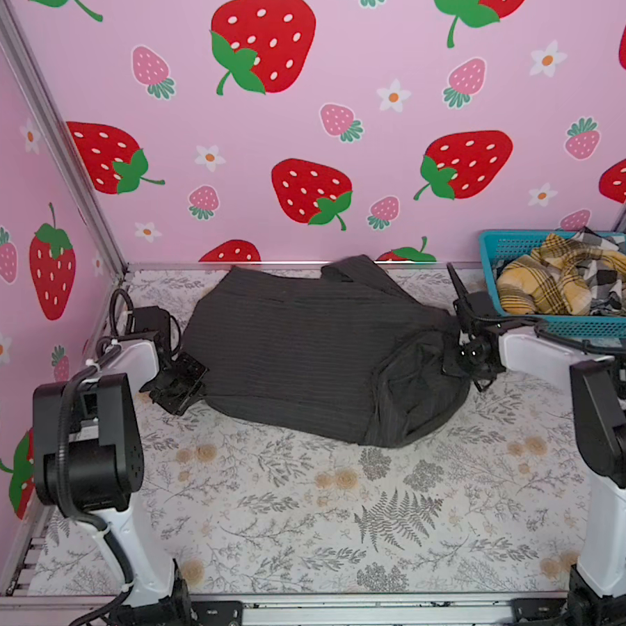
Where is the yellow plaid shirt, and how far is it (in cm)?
(551, 279), 107.1 cm
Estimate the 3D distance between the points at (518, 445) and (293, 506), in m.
0.426
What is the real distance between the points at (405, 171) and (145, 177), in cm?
55.2
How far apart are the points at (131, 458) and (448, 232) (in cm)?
89.0
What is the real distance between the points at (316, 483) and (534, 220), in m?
0.762
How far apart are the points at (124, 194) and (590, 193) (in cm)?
102.2
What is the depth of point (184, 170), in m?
1.081
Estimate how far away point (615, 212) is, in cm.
115.6
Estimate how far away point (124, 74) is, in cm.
91.7
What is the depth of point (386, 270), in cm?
121.6
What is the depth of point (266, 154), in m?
1.053
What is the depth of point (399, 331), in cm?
109.3
